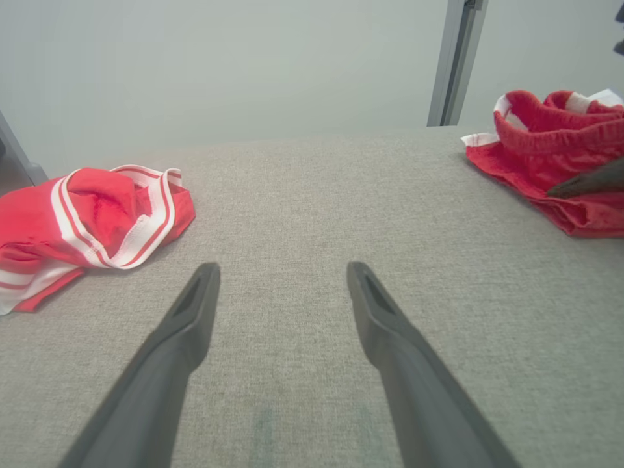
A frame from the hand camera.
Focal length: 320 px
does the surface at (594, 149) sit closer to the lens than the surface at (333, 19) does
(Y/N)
Y.
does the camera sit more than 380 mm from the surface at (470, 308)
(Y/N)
N.
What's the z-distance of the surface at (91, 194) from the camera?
235 mm.
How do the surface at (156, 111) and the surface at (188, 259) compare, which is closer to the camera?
The surface at (188, 259).
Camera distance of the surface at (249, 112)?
667 mm.
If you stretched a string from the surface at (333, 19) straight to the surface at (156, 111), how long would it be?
399 mm.
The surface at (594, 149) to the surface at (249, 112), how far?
583 mm.
